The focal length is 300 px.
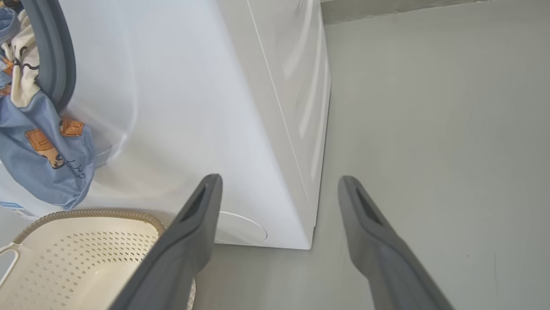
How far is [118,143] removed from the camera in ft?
1.031

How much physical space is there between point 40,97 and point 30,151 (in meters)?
0.062

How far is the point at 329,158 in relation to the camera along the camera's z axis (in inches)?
21.93

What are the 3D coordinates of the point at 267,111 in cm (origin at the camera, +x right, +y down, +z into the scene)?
(-0.6, -3.9, 26.1)

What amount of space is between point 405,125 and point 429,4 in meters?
0.439

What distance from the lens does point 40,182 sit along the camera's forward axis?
0.307 metres

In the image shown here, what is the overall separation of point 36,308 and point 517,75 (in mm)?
930

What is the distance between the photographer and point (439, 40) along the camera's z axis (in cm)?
68.2

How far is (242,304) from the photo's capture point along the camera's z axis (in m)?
0.437

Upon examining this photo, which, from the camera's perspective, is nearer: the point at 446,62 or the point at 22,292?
the point at 22,292

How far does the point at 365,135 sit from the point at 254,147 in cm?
35.2

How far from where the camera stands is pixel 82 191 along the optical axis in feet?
1.059

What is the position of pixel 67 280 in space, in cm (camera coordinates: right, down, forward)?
(-35.4, 21.5, 50.4)

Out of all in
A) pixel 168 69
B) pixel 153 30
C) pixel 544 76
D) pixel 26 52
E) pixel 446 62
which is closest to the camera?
pixel 153 30

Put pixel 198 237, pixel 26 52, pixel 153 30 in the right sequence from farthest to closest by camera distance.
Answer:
pixel 26 52 > pixel 153 30 > pixel 198 237

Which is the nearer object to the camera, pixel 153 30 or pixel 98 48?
pixel 153 30

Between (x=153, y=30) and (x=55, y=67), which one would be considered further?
(x=55, y=67)

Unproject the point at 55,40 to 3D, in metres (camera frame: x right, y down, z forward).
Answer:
(-0.185, -0.097, 0.237)

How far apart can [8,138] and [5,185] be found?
23.6 centimetres

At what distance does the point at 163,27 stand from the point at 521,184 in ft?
1.674

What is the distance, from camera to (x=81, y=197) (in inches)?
12.84

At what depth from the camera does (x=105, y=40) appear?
0.227 metres

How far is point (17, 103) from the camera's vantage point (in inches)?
10.87
